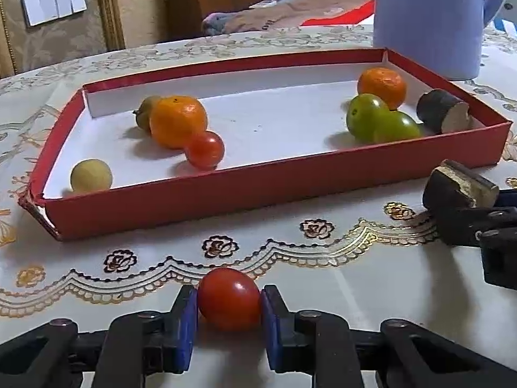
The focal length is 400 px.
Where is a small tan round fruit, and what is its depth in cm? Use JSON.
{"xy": [91, 175], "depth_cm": 24.3}
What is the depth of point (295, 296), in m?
0.182
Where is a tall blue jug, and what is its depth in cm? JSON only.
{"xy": [432, 8], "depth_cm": 38.8}
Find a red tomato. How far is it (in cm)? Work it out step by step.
Pixel: (227, 293)
Opposite edges: (228, 268), (228, 330)
Span in the image = 330 − 268 = 62 px
Physical span ≈ 2.4 cm
Depth = focal length × physical span ÷ span in the image = 400 × 2.4 ÷ 62 = 15.5 cm
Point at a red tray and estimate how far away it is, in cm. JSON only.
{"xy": [275, 109], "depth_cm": 35.1}
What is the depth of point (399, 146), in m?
0.225
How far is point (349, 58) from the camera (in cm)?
39.3
